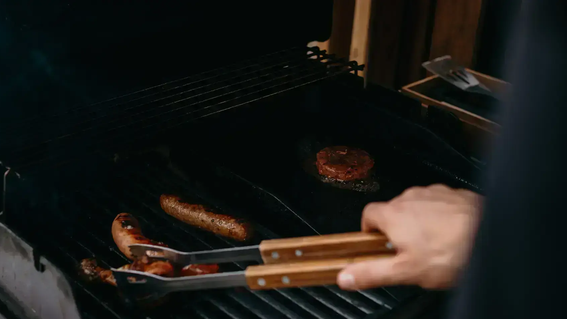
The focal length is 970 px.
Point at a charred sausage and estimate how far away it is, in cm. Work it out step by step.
Pixel: (205, 218)
Endpoints: (160, 201), (251, 234)
Apparent span = √((251 - 160)² + (234 - 201)²) = 97 px
Actual span ≈ 13.2 cm
Depth = focal length · actual span / apparent span = 970 · 13.2 / 97 = 132.0 cm
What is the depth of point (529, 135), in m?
0.729
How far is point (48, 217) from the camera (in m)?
1.309
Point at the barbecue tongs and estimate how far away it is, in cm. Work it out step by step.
Pixel: (260, 277)
Endpoints: (116, 278), (392, 248)
Apparent span = √((392 - 116)² + (278 - 248)²) = 278 px
Actual span ≈ 31.0 cm
Depth = focal length · actual span / apparent span = 970 · 31.0 / 278 = 108.2 cm
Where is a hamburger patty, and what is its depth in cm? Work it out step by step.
Pixel: (344, 163)
Endpoints: (316, 161), (373, 165)
Apparent span = √((373 - 316)² + (165 - 161)²) = 57 px
Actual span ≈ 8.9 cm
Depth = focal length · actual span / apparent span = 970 · 8.9 / 57 = 151.5 cm
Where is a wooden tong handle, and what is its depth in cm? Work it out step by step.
Pixel: (301, 272)
Endpoints: (247, 281), (392, 255)
Apparent span = √((392 - 247)² + (281 - 255)²) = 147 px
Actual span ≈ 16.0 cm
Depth = focal length · actual span / apparent span = 970 · 16.0 / 147 = 105.6 cm
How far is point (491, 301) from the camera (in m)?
0.752
